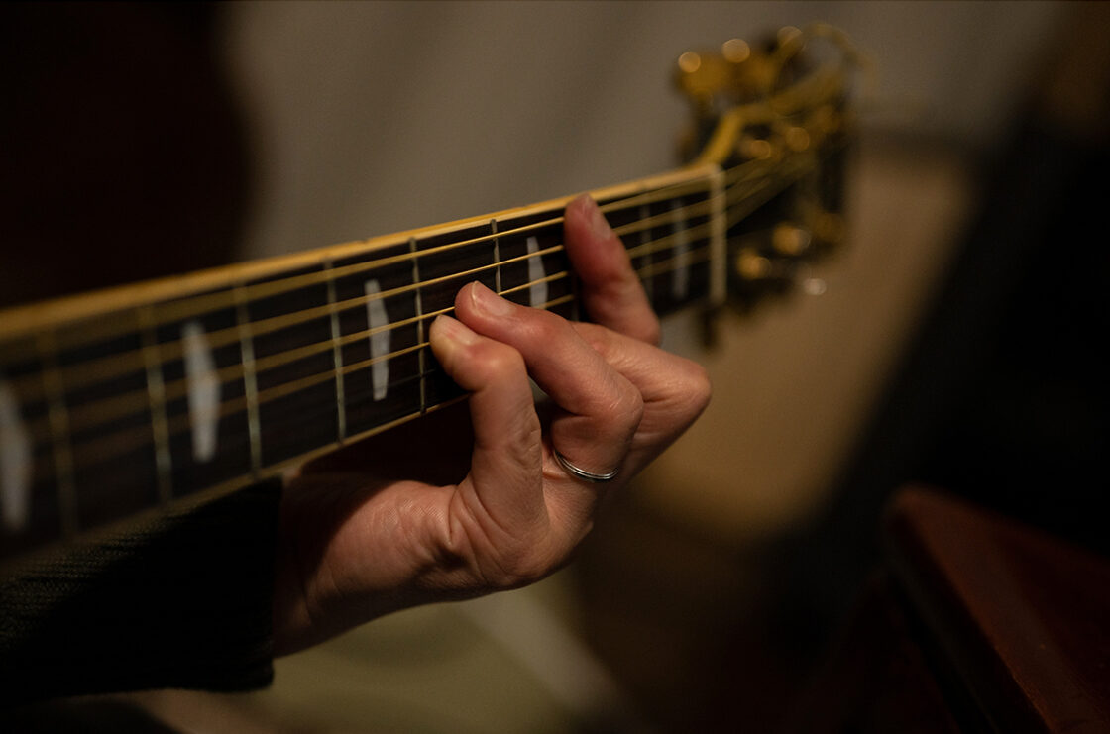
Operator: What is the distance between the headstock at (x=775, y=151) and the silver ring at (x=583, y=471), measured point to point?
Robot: 0.195 m
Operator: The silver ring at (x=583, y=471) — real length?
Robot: 0.019 m
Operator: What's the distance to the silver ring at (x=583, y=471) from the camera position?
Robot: 0.312 m
